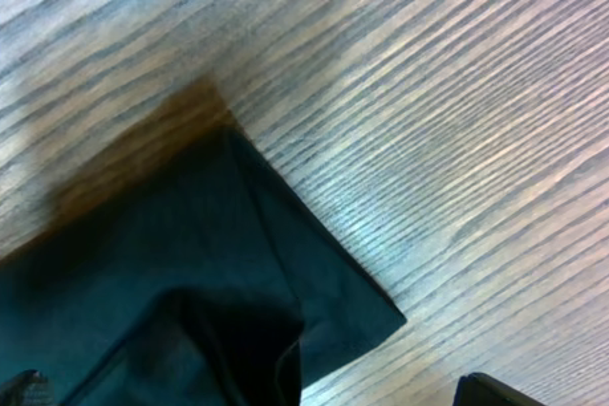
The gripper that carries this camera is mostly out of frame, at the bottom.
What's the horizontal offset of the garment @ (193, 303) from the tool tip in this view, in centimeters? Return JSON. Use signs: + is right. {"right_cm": -2.3}
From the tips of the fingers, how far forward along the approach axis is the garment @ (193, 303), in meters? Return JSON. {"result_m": 0.070}
